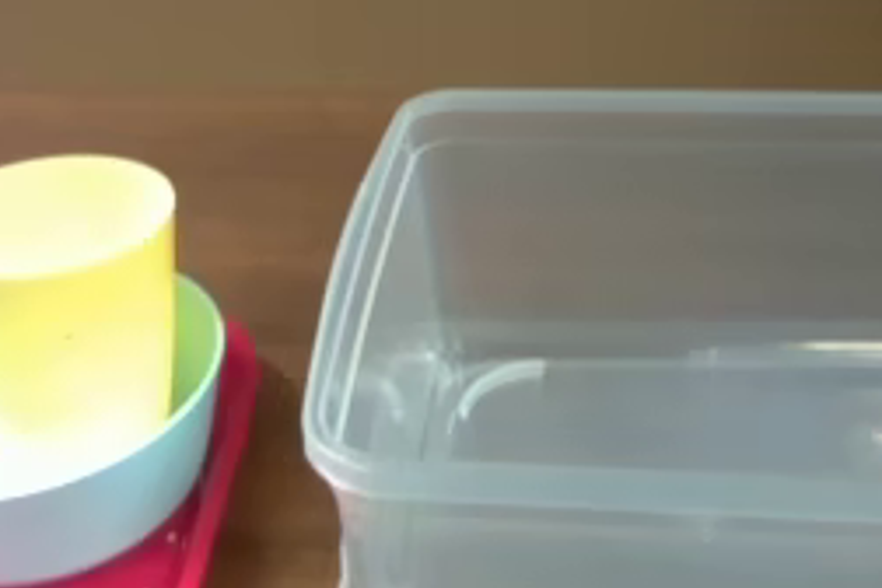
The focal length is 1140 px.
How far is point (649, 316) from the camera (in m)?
0.417
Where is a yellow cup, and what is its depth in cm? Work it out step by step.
Pixel: (40, 243)
Endpoints: (40, 159), (40, 435)
Span in pixels = 435 - 159 = 276 px
Actual span ≈ 8.5 cm
Depth = focal length * actual span / span in pixels = 1140 * 8.5 / 276 = 35.1 cm
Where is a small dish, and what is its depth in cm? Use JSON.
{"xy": [33, 509], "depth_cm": 29.9}
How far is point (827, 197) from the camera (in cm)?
38.9
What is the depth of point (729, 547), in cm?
22.0
